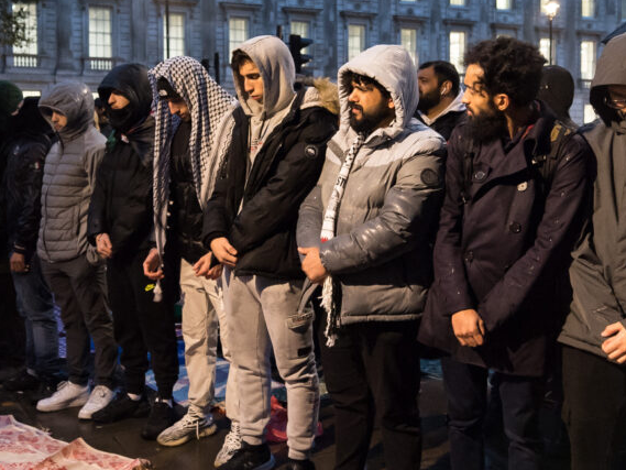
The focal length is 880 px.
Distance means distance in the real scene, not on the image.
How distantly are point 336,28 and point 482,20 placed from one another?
9949 mm

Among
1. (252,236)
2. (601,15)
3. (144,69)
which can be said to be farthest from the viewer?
(601,15)

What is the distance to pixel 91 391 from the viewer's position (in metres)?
5.82

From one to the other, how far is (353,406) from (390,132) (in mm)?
1219

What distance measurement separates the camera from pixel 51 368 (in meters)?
6.28

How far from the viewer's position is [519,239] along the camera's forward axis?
339 cm

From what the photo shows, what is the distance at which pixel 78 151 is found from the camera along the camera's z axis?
5.81m

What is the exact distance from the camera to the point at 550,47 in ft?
187

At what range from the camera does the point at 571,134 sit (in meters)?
3.38

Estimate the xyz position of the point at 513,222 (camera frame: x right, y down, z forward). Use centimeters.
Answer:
(74, -4, 340)

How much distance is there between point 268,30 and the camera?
47.2 m

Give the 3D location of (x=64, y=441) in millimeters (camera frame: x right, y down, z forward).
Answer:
(-1492, 1240, 5079)

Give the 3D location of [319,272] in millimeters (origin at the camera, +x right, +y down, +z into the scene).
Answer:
(24, 164, 3775)

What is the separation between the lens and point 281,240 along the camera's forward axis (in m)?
4.20

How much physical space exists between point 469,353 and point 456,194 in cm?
64

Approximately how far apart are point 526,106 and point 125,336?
3110 millimetres

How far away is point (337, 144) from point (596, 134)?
1.11 metres

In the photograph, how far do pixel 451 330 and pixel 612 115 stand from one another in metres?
0.97

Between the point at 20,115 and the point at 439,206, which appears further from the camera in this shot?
the point at 20,115

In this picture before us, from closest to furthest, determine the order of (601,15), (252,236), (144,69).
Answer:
(252,236)
(144,69)
(601,15)

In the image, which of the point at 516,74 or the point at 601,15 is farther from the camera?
the point at 601,15

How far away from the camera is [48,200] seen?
575 cm

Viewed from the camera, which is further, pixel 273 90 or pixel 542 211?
pixel 273 90
